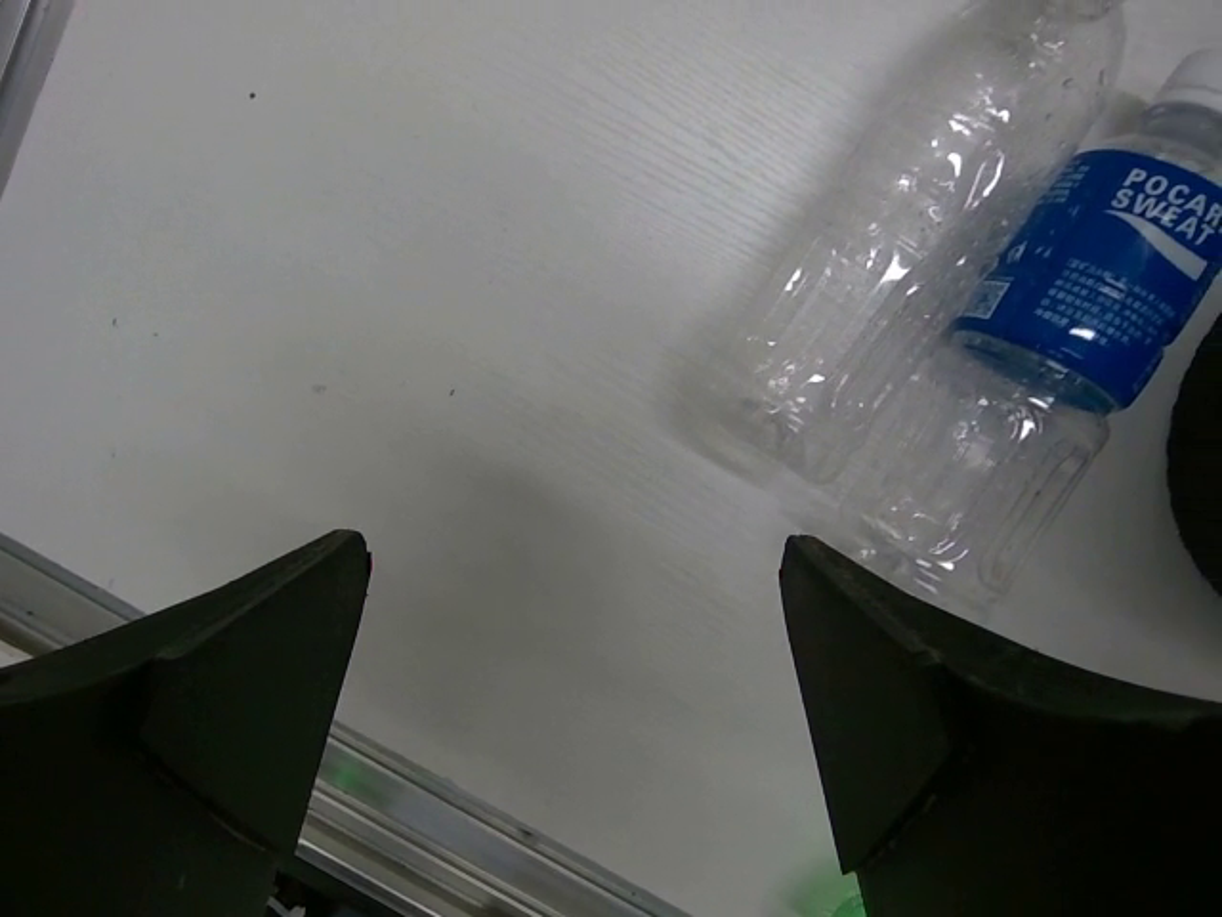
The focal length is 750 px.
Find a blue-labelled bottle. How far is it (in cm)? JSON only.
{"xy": [990, 434], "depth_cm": 30.1}
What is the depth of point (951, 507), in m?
0.307
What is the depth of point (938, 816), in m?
0.080
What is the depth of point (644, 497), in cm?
31.5
